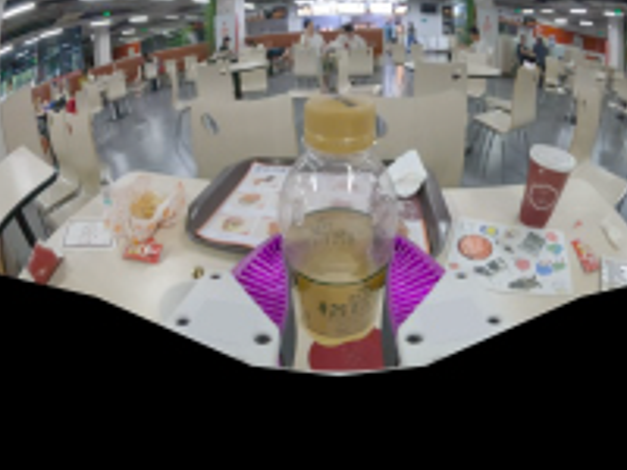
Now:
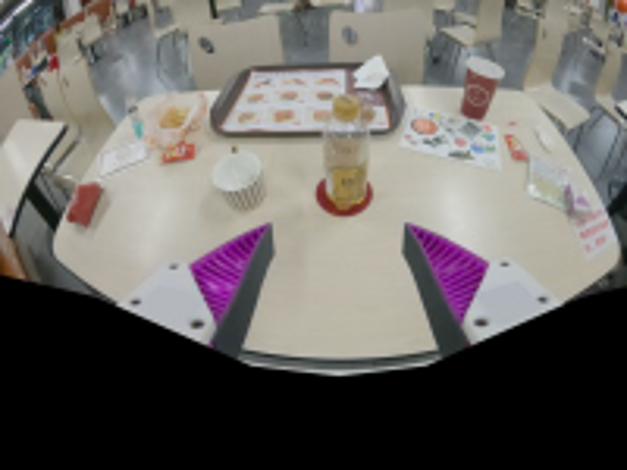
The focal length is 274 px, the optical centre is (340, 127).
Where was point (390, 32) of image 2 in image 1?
[425, 121]
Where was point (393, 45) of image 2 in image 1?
[428, 136]
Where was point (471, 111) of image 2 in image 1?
[533, 217]
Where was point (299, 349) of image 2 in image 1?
out of view
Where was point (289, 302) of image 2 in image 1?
out of view
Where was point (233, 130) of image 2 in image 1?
[212, 237]
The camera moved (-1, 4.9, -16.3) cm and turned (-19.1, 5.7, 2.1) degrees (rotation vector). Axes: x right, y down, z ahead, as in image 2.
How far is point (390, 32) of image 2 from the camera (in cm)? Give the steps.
In image 1: (425, 121)
Lens distortion: small
Without the rotation = (425, 121) rotated by (19.1, -5.7, -2.1) degrees = (398, 24)
Disparity in x = 398 - 390 = 8 px, too small to triangulate
Estimated depth ~ 88.9 cm
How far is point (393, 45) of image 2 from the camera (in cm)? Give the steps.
In image 1: (428, 136)
Lens distortion: small
Without the rotation = (428, 136) rotated by (19.1, -5.7, -2.1) degrees = (401, 40)
Disparity in x = 401 - 393 = 8 px, too small to triangulate
Estimated depth ~ 91.2 cm
